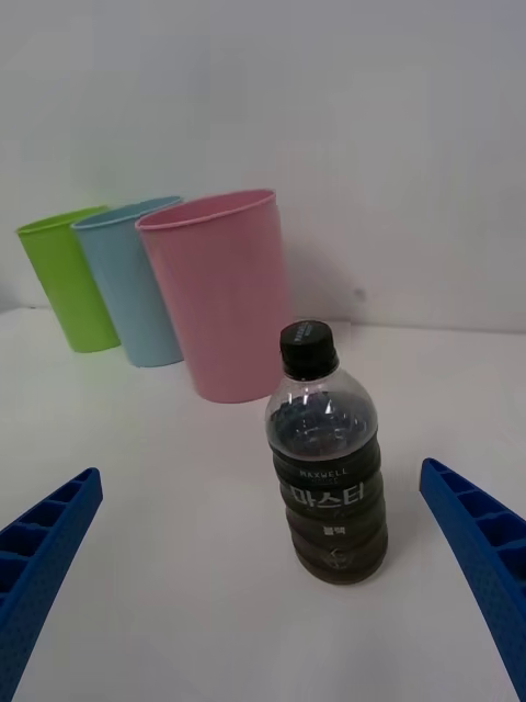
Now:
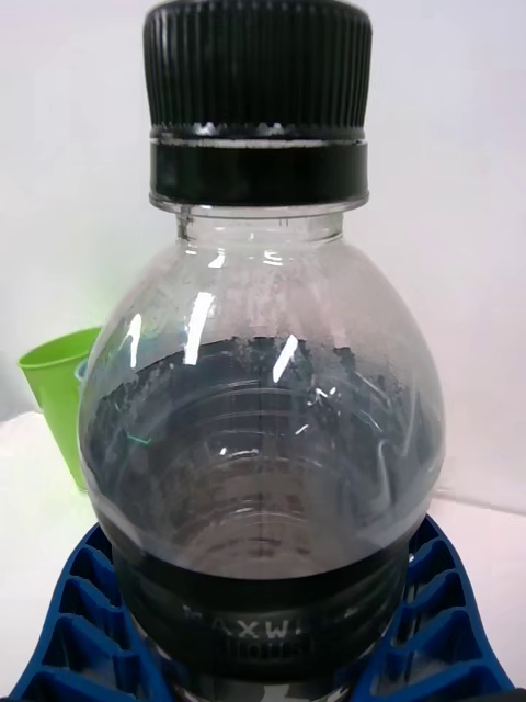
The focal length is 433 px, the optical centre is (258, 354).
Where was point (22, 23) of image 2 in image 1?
out of view
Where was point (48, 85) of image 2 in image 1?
out of view
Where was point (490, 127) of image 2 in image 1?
out of view
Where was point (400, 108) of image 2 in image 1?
out of view
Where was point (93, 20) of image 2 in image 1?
out of view
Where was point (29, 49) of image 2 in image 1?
out of view
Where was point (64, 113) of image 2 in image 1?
out of view
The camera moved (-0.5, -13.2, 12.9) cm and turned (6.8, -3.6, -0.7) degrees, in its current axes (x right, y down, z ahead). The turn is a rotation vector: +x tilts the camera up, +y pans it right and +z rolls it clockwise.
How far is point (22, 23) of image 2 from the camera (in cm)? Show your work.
In image 1: out of view, so can't triangulate
Estimated depth ≈ 56.0 cm
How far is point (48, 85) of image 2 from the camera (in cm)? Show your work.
In image 1: out of view, so can't triangulate
Estimated depth ≈ 57.8 cm
